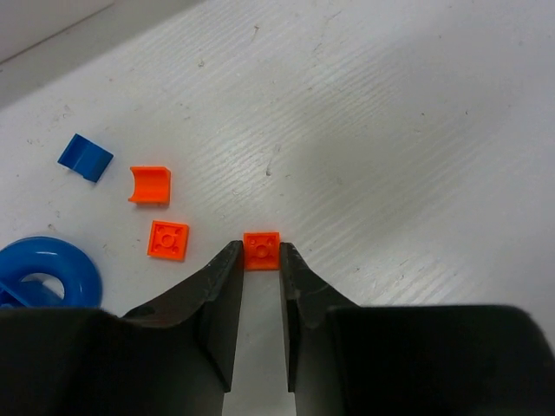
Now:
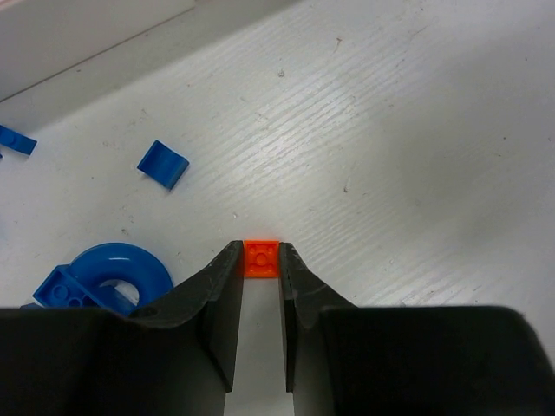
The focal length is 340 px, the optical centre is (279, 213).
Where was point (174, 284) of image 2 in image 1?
[102, 276]
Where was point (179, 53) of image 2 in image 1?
[101, 49]
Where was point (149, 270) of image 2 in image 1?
[72, 262]
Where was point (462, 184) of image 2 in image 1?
[383, 161]
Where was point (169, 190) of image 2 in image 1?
[94, 183]
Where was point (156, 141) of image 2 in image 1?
[76, 135]
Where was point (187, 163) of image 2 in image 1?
[111, 156]
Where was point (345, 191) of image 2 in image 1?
[267, 174]
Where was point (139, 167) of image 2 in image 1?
[60, 162]
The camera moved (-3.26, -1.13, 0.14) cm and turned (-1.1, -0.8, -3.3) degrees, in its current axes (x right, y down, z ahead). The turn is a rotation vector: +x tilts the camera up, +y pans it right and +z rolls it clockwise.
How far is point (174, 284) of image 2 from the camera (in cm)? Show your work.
In image 1: (102, 276)
Lens distortion: small
With the camera's turn undone = (102, 276) rotated by (1.1, 0.8, 3.3) degrees = (105, 259)
Shift in x = 105 - 174 = -69 px
Pixels from centre = 105 - 279 = -174 px
Depth = (focal length * move right - pixels from centre * move ahead) / shift = (340 * (-3.26) - (-174) * 0.14) / (-69) = (-1108.4 - (-24.36)) / (-69) = -1084.04 / (-69) = 15.7 cm
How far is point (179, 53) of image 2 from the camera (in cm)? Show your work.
In image 1: (101, 49)
Lens distortion: small
With the camera's turn undone = (101, 49) rotated by (1.1, 0.8, 3.3) degrees = (115, 32)
Shift in x = 115 - 179 = -64 px
Pixels from centre = 115 - 279 = -164 px
Depth = (focal length * move right - pixels from centre * move ahead) / shift = (340 * (-3.26) - (-164) * 0.14) / (-64) = (-1108.4 - (-22.96)) / (-64) = -1085.44 / (-64) = 17.0 cm
